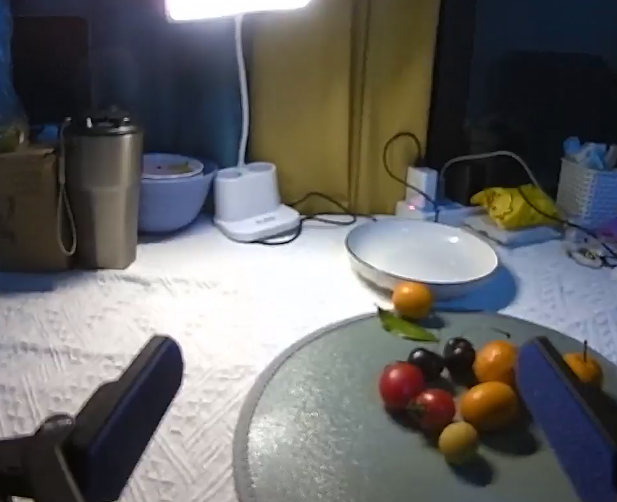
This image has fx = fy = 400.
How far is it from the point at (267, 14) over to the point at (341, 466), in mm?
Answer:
509 mm.
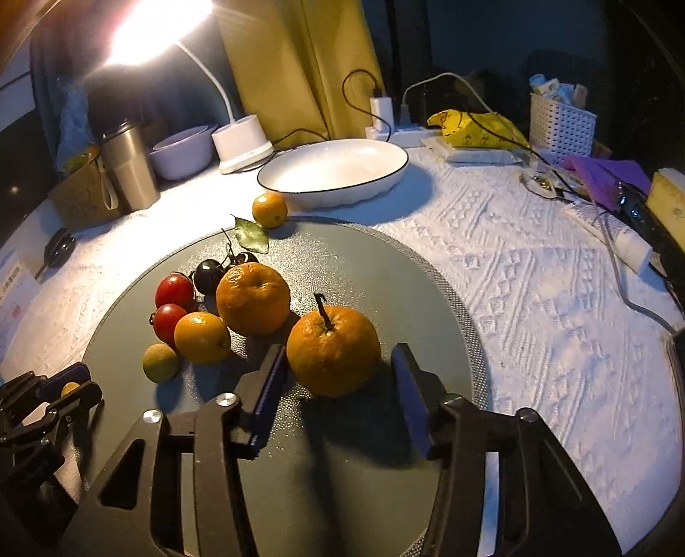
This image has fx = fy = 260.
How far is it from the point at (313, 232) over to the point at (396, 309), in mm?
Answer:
109 mm.
